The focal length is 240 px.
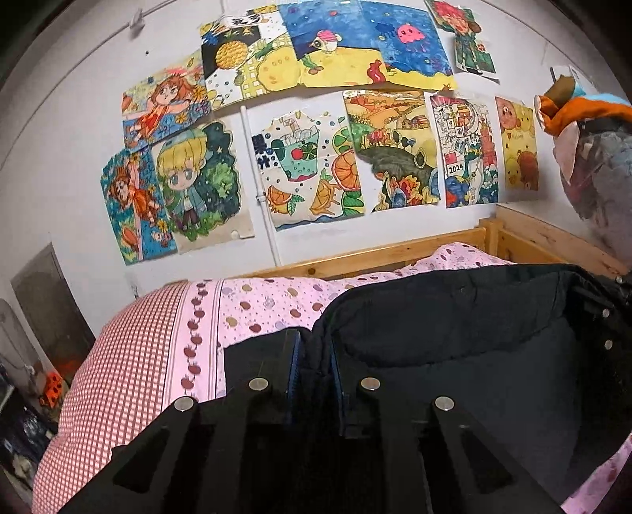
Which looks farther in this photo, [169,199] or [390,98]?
[169,199]

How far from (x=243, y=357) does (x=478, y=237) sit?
0.754 meters

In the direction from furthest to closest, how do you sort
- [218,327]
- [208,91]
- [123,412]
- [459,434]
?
[208,91] → [218,327] → [123,412] → [459,434]

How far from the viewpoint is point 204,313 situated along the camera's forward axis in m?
0.379

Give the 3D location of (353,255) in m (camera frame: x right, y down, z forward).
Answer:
(0.112, -0.054, 0.652)

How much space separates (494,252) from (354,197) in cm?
51.6

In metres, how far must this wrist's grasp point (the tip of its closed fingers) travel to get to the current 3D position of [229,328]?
0.282

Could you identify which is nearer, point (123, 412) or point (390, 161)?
point (123, 412)

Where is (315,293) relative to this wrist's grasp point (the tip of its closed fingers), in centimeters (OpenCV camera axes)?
(0.6, 0.0, 34.2)

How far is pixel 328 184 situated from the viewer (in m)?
0.633

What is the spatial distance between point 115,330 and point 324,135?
65.4cm

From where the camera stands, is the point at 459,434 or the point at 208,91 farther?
the point at 208,91

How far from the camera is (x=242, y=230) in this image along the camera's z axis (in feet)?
2.194

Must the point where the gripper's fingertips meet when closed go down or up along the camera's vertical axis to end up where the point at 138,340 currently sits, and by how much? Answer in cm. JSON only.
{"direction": "down", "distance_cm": 6.7}

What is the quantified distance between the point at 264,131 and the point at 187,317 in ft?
1.642

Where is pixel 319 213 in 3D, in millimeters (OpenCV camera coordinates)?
(22, -172, 663)

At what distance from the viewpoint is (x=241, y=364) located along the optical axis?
30.9cm

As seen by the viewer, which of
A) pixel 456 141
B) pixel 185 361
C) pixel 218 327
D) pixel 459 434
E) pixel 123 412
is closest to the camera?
pixel 459 434

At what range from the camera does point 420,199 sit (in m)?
0.662

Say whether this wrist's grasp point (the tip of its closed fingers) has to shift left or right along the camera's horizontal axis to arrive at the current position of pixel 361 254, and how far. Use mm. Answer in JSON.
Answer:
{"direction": "right", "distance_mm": 134}

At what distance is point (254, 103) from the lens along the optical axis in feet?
1.707

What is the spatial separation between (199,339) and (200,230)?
41.9 centimetres

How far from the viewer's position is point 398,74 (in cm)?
48.5

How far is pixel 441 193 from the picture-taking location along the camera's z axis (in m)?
0.656

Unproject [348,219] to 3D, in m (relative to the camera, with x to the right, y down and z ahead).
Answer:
(0.105, -0.159, 0.676)

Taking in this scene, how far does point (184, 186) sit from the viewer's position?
23.49 inches

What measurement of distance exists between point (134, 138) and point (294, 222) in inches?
23.07
